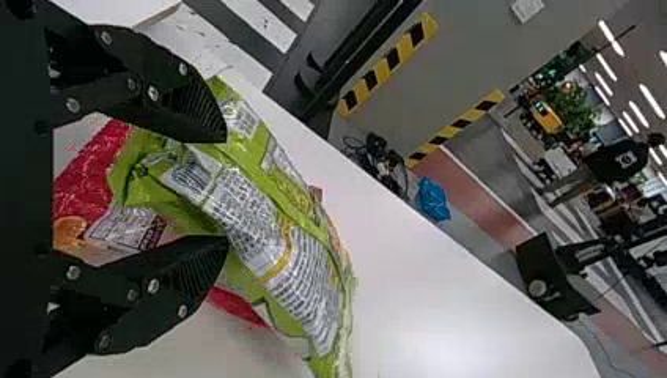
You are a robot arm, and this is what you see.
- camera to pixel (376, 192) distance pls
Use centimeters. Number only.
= 57.4
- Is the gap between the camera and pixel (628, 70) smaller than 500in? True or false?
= True.
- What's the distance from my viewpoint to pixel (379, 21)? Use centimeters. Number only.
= 192.2
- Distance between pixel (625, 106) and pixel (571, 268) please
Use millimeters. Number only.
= 6176
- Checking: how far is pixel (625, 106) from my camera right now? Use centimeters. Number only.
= 690.7
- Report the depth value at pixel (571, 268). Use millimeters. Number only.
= 2758
